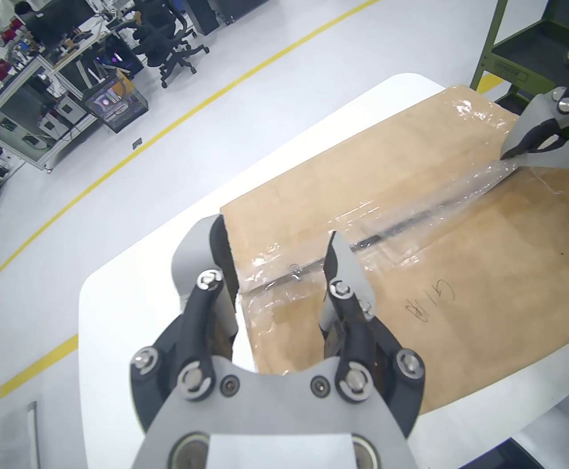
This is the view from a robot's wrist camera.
Quick one: depth of point x=108, y=404, in m? Just the number.
=> 0.376
Estimate how far from the lens point x=310, y=293 is. (Unit: m) Just the number.
=> 0.180
Does the camera see the pen scribble at pixel x=431, y=301 at a greater distance than point x=270, y=173? (Y/N)
=> N
